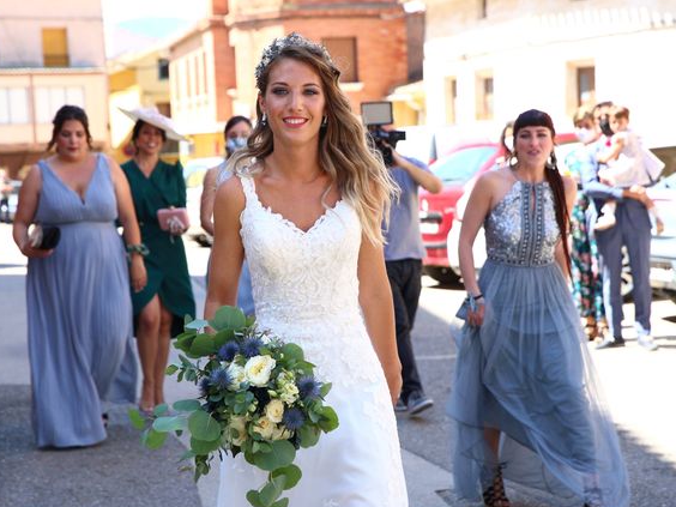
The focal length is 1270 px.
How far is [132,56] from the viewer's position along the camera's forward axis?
65.9 m

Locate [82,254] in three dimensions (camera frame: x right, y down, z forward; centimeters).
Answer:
(-153, 1, 759)

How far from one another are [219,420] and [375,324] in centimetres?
99

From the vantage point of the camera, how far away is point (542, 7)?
28416 millimetres

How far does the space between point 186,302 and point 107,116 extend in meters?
56.7

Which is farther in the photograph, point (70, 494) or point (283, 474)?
point (70, 494)

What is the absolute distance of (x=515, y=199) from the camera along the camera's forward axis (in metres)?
6.03

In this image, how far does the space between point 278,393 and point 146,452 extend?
13.6 feet

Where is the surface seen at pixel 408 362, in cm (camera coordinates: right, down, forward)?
(45, 71, 824)

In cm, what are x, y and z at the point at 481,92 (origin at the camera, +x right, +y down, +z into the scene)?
(366, -410, 3254)

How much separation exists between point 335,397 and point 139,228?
464 centimetres

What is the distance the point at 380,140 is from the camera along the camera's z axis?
26.3ft

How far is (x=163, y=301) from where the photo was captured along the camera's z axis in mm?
8295

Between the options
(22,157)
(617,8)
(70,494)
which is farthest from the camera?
(22,157)

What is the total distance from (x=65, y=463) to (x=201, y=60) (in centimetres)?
4752

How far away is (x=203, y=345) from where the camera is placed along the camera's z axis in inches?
138

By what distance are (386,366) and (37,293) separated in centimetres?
388

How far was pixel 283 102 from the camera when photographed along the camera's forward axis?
4016 millimetres

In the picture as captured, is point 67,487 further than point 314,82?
Yes

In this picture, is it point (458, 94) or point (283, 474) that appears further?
point (458, 94)

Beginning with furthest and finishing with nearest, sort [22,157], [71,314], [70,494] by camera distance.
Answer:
[22,157] > [71,314] > [70,494]

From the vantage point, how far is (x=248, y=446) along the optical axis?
11.2ft

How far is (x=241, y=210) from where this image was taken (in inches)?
159
